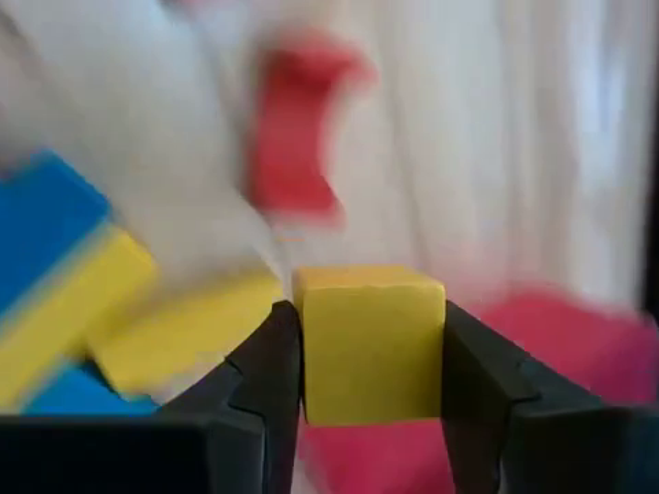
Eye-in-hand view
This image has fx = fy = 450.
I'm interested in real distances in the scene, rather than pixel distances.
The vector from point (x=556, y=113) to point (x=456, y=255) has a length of 9.2 centimetres.
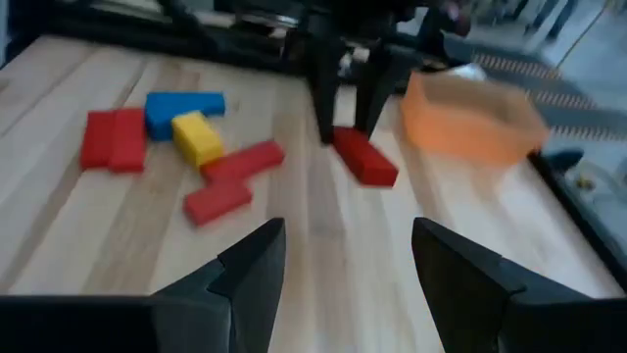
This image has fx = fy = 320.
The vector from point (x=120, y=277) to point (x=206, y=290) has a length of 23.6 centimetres.
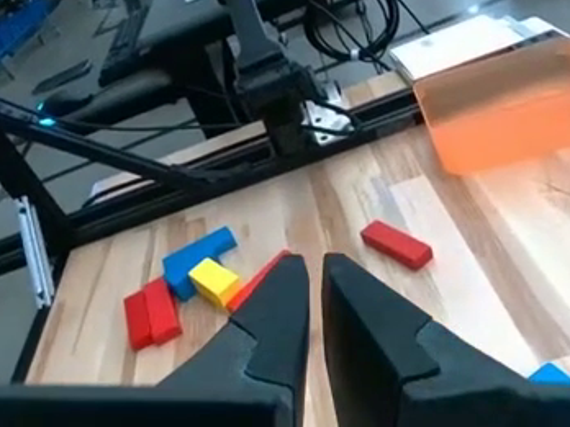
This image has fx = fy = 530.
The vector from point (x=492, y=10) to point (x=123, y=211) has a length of 262.3 centimetres.
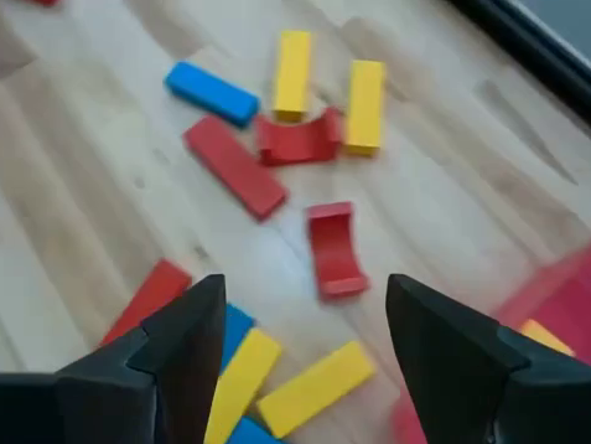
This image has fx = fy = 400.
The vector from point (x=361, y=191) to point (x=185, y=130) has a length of 14.8 centimetres.
